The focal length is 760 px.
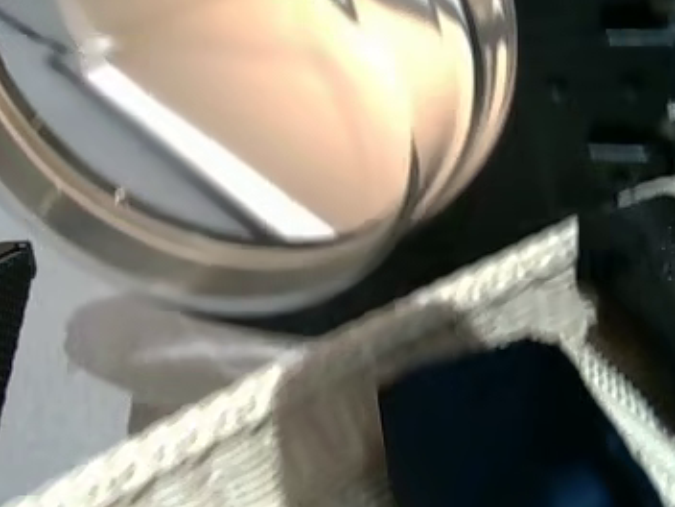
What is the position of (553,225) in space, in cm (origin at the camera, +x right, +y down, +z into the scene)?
(11.3, -1.5, 40.7)

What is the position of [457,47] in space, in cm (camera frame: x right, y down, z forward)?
(5.0, -8.7, 31.6)

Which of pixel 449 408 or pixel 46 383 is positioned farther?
pixel 46 383

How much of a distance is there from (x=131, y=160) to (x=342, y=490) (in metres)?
0.188

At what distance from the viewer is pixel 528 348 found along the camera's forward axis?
322 mm

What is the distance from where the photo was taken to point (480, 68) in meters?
0.324

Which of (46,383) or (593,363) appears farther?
(46,383)

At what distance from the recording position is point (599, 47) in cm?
32.7

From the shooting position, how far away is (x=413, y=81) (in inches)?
12.58

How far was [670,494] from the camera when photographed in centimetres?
30.5

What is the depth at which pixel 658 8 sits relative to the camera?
1.022ft

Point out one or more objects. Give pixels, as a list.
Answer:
- open round glass porthole door (234, 56)

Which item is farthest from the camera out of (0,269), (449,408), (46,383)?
(46,383)

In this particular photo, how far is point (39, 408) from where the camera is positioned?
27.24 inches

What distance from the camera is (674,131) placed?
36.1 centimetres

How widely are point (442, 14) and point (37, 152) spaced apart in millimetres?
210

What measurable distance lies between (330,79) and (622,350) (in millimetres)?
176

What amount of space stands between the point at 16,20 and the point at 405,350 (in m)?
0.232
